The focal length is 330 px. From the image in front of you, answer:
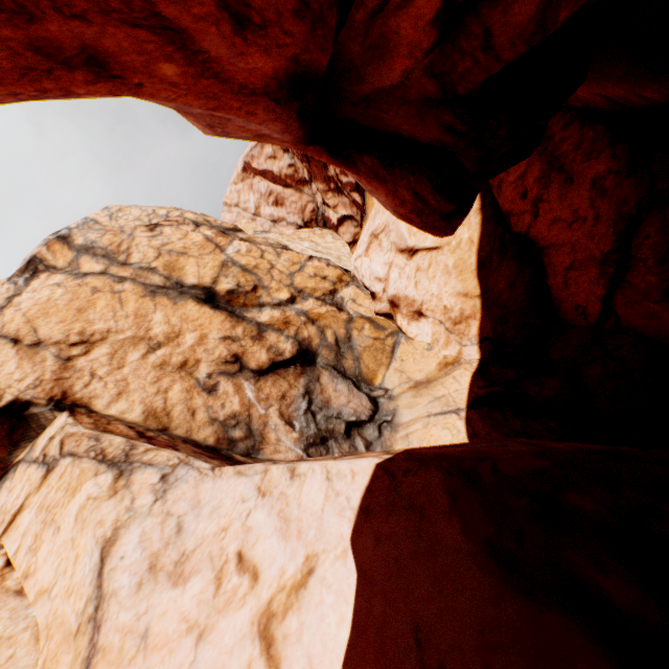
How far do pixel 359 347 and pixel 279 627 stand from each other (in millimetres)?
12468

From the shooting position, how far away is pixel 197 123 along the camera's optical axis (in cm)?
396

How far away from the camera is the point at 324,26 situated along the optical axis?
2.19 meters

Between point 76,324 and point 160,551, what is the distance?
10.7m

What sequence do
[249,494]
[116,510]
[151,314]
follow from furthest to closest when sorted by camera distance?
[151,314] > [116,510] > [249,494]

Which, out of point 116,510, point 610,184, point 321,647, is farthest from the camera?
point 610,184

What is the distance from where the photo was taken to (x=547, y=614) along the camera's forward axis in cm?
292

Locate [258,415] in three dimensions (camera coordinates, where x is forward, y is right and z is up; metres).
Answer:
(13.24, -3.00, -3.21)

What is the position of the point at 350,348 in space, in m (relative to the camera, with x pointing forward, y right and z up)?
(16.05, 0.78, -0.68)

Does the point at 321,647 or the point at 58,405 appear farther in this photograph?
the point at 58,405

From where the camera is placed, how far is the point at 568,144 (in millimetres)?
10031

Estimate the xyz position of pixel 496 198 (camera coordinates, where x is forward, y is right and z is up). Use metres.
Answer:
(13.03, 6.29, 5.31)

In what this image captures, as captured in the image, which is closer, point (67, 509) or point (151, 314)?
point (67, 509)

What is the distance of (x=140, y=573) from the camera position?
6238 mm

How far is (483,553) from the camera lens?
3516 millimetres

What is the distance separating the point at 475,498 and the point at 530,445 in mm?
1514

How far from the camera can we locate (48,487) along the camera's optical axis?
894cm

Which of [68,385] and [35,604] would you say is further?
[68,385]

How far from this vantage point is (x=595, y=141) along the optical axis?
9383 mm

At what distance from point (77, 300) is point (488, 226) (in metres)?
17.1

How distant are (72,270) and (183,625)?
1564cm

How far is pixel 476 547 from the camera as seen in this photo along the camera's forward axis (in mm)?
3594

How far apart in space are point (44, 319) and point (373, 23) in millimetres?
15880
